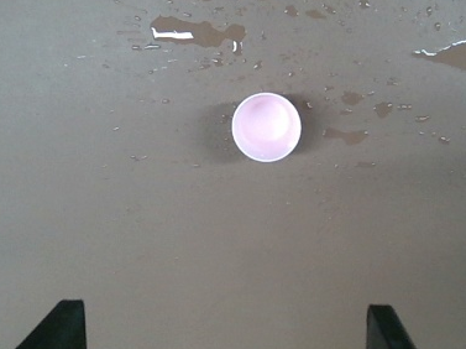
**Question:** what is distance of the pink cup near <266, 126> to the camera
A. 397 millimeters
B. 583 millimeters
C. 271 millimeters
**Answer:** B. 583 millimeters

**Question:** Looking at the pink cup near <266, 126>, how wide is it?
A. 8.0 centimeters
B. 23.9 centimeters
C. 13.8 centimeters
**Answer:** A. 8.0 centimeters

